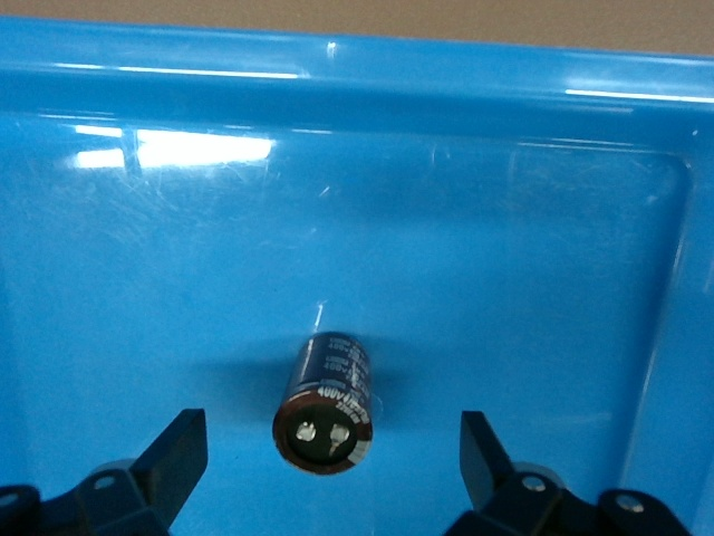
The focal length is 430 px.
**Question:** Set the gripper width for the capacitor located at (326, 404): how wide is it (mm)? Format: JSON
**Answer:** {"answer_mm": 28}

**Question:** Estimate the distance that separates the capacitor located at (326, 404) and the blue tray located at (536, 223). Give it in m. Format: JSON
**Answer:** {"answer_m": 0.101}

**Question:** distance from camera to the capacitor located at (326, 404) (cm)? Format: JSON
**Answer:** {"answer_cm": 12.8}

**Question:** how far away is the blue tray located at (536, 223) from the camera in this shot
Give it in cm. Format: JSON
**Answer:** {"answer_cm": 16.1}

